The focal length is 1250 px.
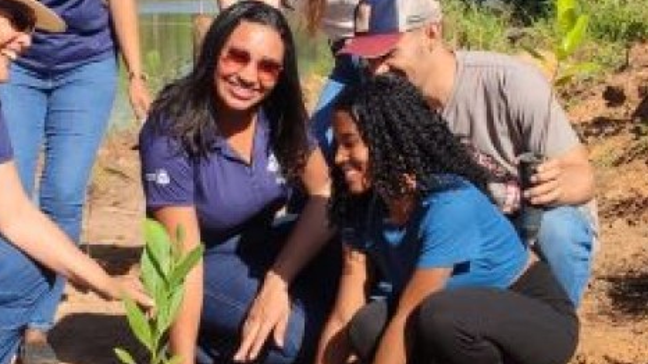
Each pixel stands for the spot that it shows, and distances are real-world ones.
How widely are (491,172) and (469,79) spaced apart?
250 mm

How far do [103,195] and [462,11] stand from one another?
18.0 ft

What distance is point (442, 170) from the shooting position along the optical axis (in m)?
3.01

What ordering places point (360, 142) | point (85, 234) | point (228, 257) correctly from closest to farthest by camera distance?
1. point (360, 142)
2. point (228, 257)
3. point (85, 234)

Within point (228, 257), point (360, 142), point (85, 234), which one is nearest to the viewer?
point (360, 142)

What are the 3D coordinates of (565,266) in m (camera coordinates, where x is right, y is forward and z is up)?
(0.66, 3.46, -0.23)

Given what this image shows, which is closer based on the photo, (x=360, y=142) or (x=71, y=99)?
(x=360, y=142)

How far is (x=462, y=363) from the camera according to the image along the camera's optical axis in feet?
9.87

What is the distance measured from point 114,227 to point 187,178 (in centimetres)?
287

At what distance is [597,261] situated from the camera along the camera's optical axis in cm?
476

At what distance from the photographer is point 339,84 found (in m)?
3.82

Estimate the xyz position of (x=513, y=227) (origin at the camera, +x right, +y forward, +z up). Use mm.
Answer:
(488, 3255, -117)

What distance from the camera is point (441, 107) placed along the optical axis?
3.32 metres

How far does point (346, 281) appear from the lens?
326 centimetres

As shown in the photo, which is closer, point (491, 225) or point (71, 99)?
point (491, 225)

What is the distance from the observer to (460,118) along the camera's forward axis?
10.9 ft

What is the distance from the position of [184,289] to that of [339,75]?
0.93 meters

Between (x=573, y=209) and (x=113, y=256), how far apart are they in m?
2.64

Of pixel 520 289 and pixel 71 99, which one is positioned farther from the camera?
pixel 71 99

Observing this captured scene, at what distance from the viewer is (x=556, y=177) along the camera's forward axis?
10.5ft

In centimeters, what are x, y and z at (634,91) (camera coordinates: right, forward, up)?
(180, 735, 53)

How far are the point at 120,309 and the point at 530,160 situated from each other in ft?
6.71

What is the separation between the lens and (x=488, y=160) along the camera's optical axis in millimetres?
3296
